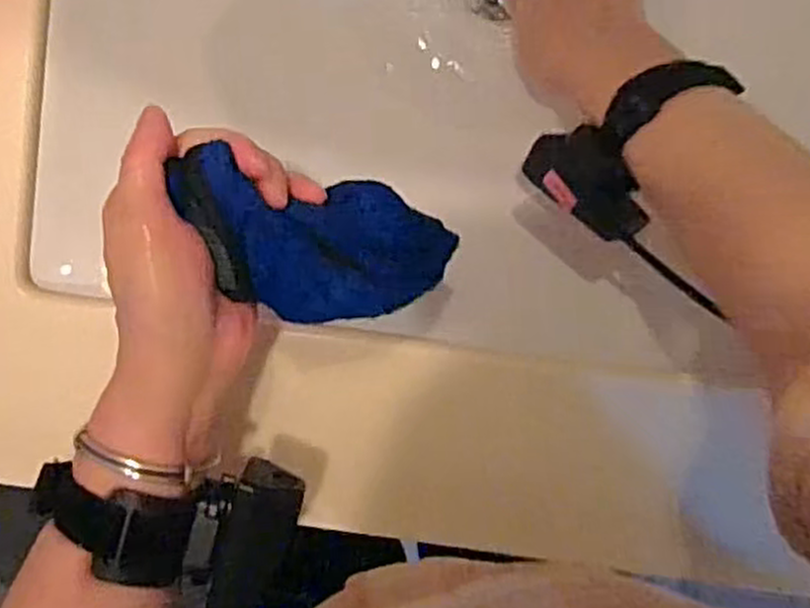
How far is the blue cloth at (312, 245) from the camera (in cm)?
36.0
